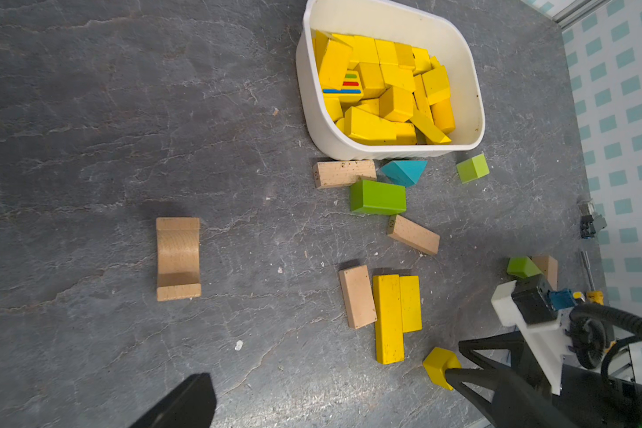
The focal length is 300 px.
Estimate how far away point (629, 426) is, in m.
0.241
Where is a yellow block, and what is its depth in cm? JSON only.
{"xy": [387, 283], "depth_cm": 33.4}
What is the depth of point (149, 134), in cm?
25.3
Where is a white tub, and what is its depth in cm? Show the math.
Pixel: (343, 10)
Endpoints: (386, 0), (393, 158)
Size in pixels = sqrt((393 - 386)^2 + (158 - 0)^2) = 158 px
True size ≈ 17.1 cm
Depth = focal length * true size / size in pixels = 300 * 17.1 / 158 = 32.5 cm
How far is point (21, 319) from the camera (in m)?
0.199
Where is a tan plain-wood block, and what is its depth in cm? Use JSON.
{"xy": [404, 230], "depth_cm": 35.8}
